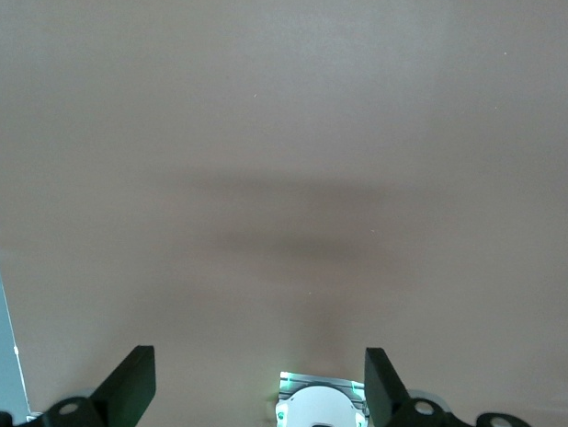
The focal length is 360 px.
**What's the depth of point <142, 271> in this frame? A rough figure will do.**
68 cm.

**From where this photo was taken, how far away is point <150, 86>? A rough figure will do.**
57 cm.

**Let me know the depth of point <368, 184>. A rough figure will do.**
59 cm.

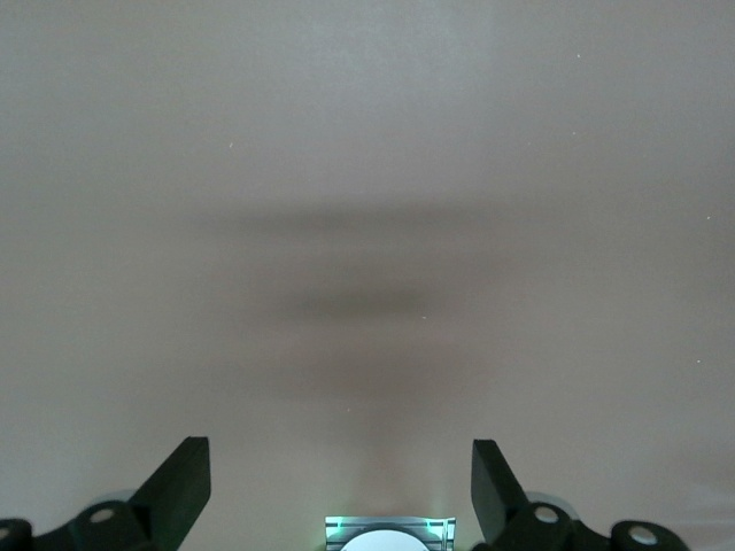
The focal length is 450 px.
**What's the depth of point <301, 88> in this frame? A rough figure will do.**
46 cm.

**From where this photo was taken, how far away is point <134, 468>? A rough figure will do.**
63 cm.

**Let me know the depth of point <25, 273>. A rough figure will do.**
53 cm.

